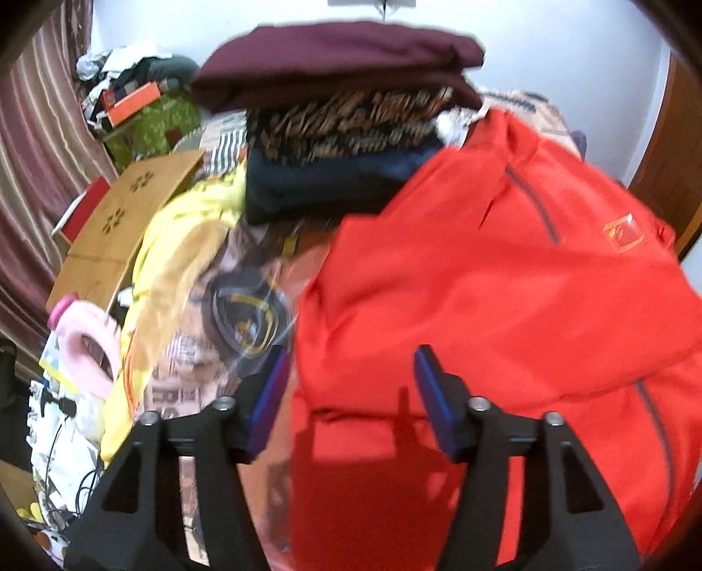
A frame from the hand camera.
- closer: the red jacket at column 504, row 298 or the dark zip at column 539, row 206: the red jacket
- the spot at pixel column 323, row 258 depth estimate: 304 mm
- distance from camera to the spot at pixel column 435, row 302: 223 mm
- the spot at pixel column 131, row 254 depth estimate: 387 mm
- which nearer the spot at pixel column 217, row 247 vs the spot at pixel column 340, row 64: the spot at pixel column 340, row 64
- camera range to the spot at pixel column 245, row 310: 279 mm
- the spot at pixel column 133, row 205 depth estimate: 456 mm
